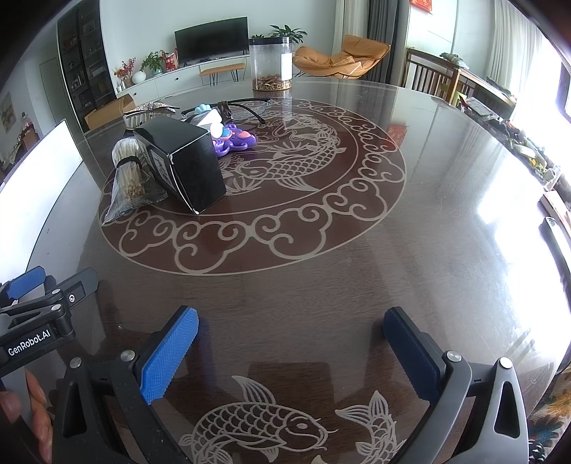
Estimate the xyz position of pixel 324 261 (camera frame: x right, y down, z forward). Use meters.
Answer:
(0.022, 0.010, 0.136)

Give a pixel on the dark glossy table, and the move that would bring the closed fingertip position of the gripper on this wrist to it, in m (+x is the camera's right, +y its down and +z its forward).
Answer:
[410, 257], offset (0.084, -0.028, 0.007)

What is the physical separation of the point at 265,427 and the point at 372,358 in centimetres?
6.6

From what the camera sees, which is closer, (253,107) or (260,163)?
(260,163)

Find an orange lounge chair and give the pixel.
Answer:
(343, 57)

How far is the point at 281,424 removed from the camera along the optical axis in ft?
0.267

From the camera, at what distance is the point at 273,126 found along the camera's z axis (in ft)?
0.813

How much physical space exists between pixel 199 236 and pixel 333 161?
140 millimetres

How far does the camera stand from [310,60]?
154.5 centimetres

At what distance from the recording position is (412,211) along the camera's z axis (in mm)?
162

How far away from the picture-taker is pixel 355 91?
1.229 feet

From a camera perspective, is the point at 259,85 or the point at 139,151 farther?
the point at 259,85

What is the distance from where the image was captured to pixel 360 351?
4.06 inches

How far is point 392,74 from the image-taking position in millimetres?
1787

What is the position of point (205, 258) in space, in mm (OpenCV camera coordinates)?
(-55, 9, 138)

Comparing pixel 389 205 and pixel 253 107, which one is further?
pixel 253 107

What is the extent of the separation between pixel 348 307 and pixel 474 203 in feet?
0.638

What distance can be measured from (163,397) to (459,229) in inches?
9.82

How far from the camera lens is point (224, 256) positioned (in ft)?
0.455
